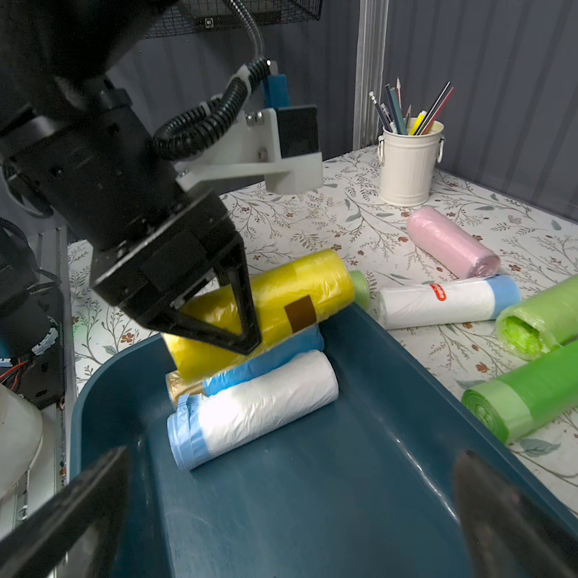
### The white roll seen at (213, 424) — real length (centimetres)? Roughly is fine. Say it as you would aloud.
Fourteen centimetres

### Give the depth of the yellow roll seen at (303, 292) relative to the camera. (in centimetres) Roughly is fine. Say it as you would aloud.
Twenty-two centimetres

